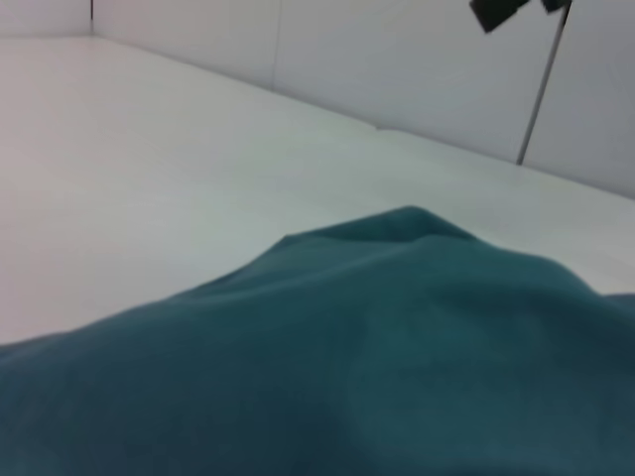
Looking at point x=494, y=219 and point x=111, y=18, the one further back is point x=111, y=18.
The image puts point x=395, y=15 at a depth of 755 mm.
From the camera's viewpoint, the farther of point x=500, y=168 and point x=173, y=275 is point x=500, y=168.
